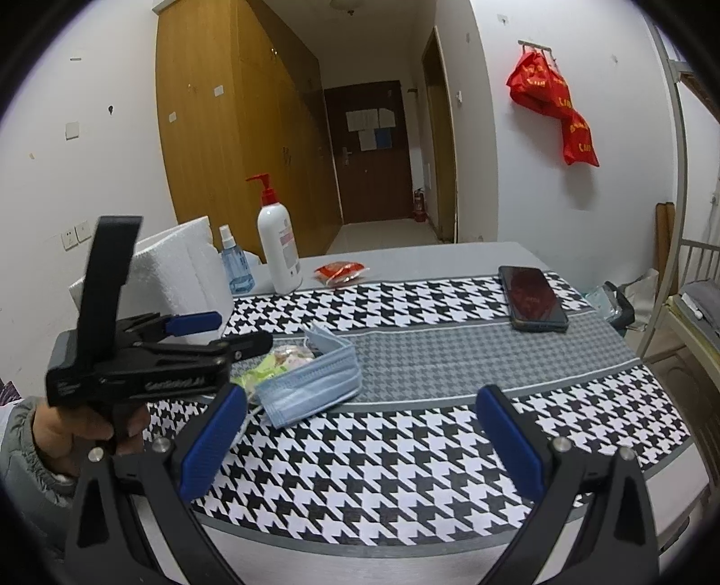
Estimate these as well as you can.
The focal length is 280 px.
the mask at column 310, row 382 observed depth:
0.222m
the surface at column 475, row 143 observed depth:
1.282m
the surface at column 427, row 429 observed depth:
0.201m
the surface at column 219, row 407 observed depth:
0.087m
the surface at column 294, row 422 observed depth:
0.224m
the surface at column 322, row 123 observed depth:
2.949m
